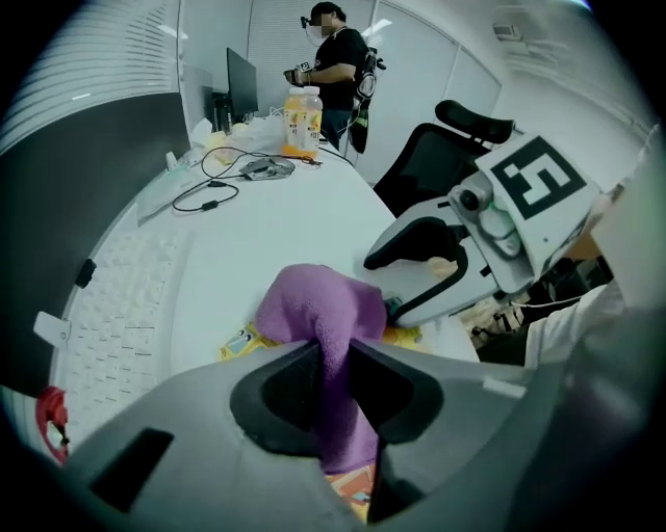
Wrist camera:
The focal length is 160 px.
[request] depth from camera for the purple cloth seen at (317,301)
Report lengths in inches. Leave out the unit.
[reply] 4.2
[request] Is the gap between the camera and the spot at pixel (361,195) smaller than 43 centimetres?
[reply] yes
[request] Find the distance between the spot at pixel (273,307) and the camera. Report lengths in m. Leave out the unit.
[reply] 0.115
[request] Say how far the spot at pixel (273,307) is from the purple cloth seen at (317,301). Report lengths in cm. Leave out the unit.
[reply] 3.7
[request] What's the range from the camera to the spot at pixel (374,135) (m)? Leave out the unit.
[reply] 1.686
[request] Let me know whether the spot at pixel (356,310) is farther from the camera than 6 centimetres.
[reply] yes
